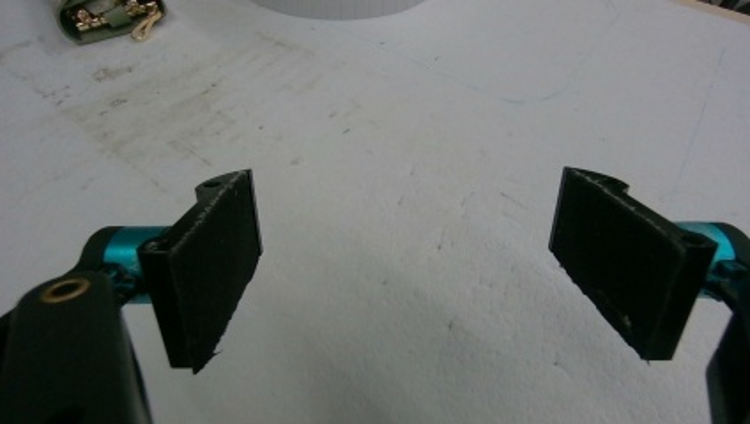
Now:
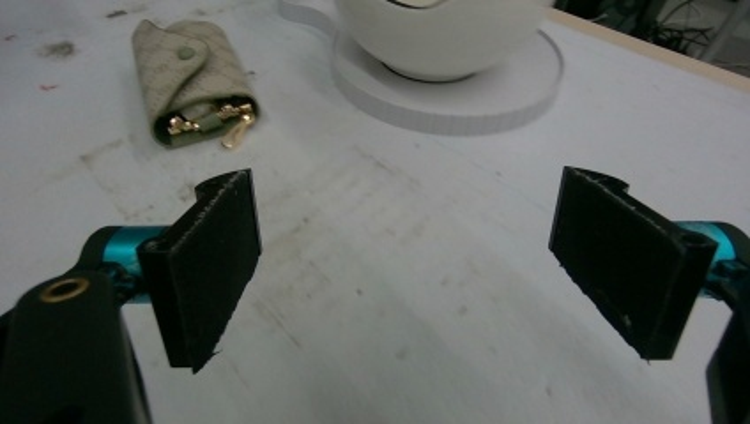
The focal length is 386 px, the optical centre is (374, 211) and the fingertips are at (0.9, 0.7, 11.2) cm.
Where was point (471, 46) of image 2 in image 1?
out of view
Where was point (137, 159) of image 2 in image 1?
[48, 54]
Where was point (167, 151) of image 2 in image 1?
[78, 46]
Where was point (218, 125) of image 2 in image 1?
[127, 22]
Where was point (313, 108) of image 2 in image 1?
[217, 7]
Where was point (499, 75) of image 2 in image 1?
out of view
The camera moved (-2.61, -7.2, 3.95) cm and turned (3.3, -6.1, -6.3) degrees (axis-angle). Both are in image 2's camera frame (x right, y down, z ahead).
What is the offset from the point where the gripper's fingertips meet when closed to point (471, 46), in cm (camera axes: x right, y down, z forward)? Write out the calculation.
Match in image 1: out of view, so can't triangulate
Estimated depth ≈ 20.4 cm
Right of the camera = (x − centre x) × depth / focal length = (471 − 374) × 20.4 / 386 = 5.1 cm
Down from the camera = (y − centre y) × depth / focal length = (46 − 211) × 20.4 / 386 = -8.7 cm
From the fingertips = (right, down, depth) − fingertips = (5.1, -8.7, 20.4) − (0.9, 0.7, 11.2) = (4.2, -9.4, 9.2) cm
Would the fingertips close on that exact spot? no
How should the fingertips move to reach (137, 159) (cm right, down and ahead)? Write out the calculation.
Match in image 1: (48, 54)
Lens distortion: small
Corrected for the turn = (48, 54) rotated by (-3.3, 6.1, 6.3) degrees = (135, 61)
Parallax in y = 61 − 159 = -98 px
Pixels from centre = 61 − 211 = -150 px
Depth = (focal length × move down − pixels from centre × move ahead) / parallax = (386 × (-7.2) − (-150) × 3.95) / (-98) = (-2779.2 − (-592.5)) / (-98) = -2186.7 / (-98) = 22.3 cm
Right of the camera = (x − centre x) × depth / focal length = (137 − 374) × 22.3 / 386 = -13.7 cm
Down from the camera = (y − centre y) × depth / focal length = (159 − 211) × 22.3 / 386 = -3.0 cm
From the fingertips = (right, down, depth) − fingertips = (-13.7, -3.0, 22.3) − (0.9, 0.7, 11.2) = (-14.6, -3.7, 11.1) cm
Would the fingertips close on that exact spot? no
